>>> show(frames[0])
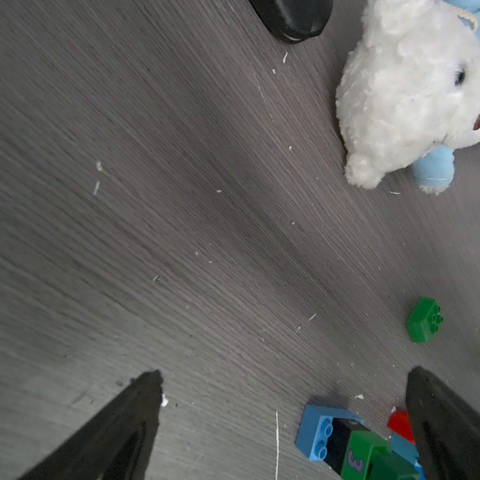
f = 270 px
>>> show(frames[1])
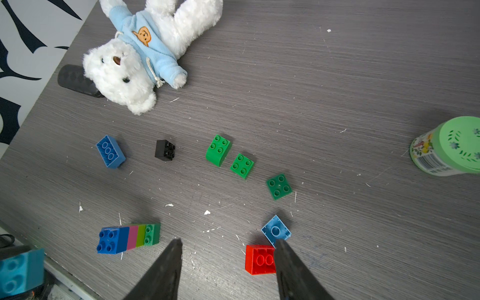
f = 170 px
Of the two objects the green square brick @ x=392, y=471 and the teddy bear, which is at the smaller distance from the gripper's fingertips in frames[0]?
green square brick
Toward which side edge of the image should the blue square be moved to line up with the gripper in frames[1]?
left
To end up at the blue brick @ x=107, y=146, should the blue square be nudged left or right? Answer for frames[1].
left
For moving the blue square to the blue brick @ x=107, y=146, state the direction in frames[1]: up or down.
up
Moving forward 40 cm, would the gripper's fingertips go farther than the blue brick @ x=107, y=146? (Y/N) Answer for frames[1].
Y.
